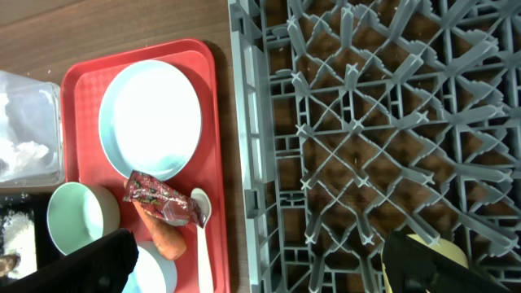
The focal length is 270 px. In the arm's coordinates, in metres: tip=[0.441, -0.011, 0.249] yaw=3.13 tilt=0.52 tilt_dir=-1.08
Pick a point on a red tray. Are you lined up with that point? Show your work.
Red tray: pixel (185, 53)
Spot straight below the gripper: (310, 178)
Gap right in the image: about -0.187 m
Gap up in the image: about 0.180 m
Image right, in the arm's axes = (cos(yaw), sin(yaw)) = (cos(3.13), sin(3.13)) = (-1.000, 0.012)
Image up, in the arm's axes = (-sin(yaw), cos(yaw)) = (-0.012, -1.000)
Move = gap right * image right + gap up * image up = -0.187 * (-1.000, 0.012) + 0.180 * (-0.012, -1.000) = (0.185, -0.182) m
New position = tip + move = (0.441, -0.011) + (0.185, -0.182) = (0.626, -0.193) m
Distance to move = sqrt(0.185^2 + (-0.182)^2) = 0.260 m
Lined up (within 0.02 m)? 0.260 >= 0.02, so no
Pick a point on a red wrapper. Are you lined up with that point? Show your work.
Red wrapper: pixel (165, 203)
Spot straight below the gripper: (310, 178)
Gap right in the image: about -0.190 m
Gap up in the image: about -0.038 m
Image right, in the arm's axes = (cos(yaw), sin(yaw)) = (cos(3.13), sin(3.13)) = (-1.000, 0.012)
Image up, in the arm's axes = (-sin(yaw), cos(yaw)) = (-0.012, -1.000)
Move = gap right * image right + gap up * image up = -0.190 * (-1.000, 0.012) + (-0.038) * (-0.012, -1.000) = (0.190, 0.036) m
New position = tip + move = (0.441, -0.011) + (0.190, 0.036) = (0.631, 0.025) m
Distance to move = sqrt(0.190^2 + 0.036^2) = 0.193 m
Lined up (within 0.02 m)? 0.193 >= 0.02, so no
